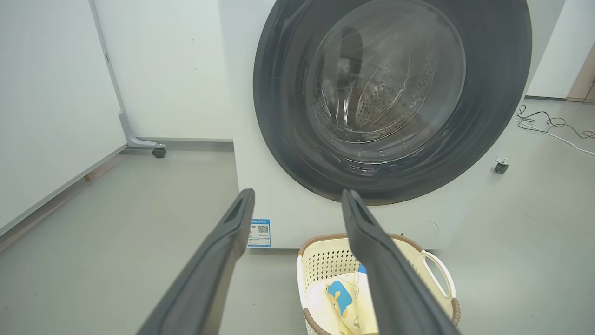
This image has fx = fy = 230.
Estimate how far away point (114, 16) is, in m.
0.899
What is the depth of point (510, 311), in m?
0.516
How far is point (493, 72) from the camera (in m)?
0.382
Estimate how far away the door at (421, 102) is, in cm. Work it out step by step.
Physical size ≈ 47.0 cm
Edge pixels: (254, 102), (518, 102)
Apparent size = 518 - 254 = 264 px
Depth = focal length * physical size / apparent size = 230 * 47.0 / 264 = 40.9 cm
